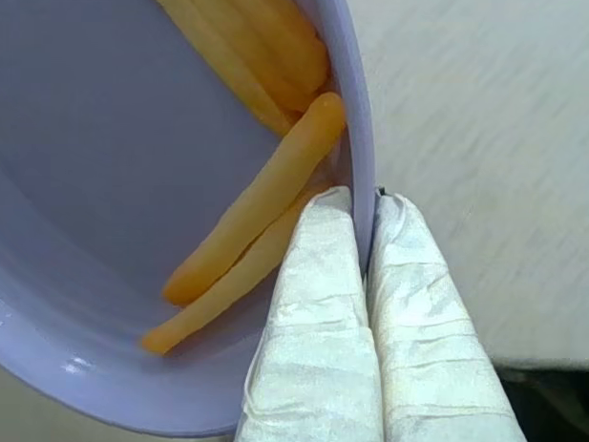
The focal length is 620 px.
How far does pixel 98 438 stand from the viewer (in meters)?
0.287

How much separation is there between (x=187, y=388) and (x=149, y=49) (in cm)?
10.5

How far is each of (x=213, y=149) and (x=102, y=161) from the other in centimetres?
4.1

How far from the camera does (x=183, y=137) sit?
0.197m

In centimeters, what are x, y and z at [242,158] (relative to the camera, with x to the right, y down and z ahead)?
(-1.6, -1.9, 19.1)

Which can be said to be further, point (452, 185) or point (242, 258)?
point (452, 185)

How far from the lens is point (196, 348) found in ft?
0.648

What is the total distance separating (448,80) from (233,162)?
3.46 inches

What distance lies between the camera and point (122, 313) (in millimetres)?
215

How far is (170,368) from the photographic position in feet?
0.647

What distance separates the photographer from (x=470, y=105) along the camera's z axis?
0.227m

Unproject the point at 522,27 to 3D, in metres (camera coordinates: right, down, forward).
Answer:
(0.080, -0.068, 0.218)

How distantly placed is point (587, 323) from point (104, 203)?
192 mm

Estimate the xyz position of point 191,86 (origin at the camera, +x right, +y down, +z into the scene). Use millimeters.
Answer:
(-32, -41, 189)

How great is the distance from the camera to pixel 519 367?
25.3 centimetres

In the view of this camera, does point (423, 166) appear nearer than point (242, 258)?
No

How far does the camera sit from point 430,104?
22.8 centimetres

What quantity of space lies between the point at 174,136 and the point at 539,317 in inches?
6.29

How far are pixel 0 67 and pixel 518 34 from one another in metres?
0.177

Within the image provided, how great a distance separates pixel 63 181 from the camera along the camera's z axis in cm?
21.4
